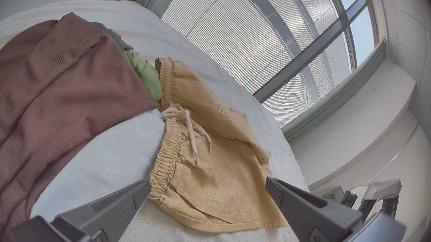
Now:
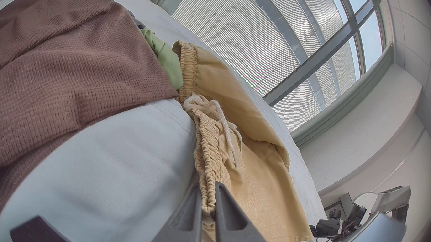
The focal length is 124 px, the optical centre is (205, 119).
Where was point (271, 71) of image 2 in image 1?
[264, 66]
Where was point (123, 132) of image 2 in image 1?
[117, 138]
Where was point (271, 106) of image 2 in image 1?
[262, 101]
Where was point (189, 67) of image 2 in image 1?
[168, 81]
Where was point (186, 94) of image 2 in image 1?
[166, 102]
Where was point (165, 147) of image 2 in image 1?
[145, 146]
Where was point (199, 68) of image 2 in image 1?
[175, 82]
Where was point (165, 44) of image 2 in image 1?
[146, 64]
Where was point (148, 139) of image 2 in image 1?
[133, 141]
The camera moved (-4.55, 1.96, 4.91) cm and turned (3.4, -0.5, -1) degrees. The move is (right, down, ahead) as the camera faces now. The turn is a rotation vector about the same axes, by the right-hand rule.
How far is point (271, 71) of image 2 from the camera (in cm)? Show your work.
In image 1: (264, 66)
Lens distortion: too large to triangulate
Depth by eye ~ 120.9 cm
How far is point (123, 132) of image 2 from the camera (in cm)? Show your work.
In image 1: (117, 138)
Lens distortion: too large to triangulate
Depth by eye ~ 7.7 cm
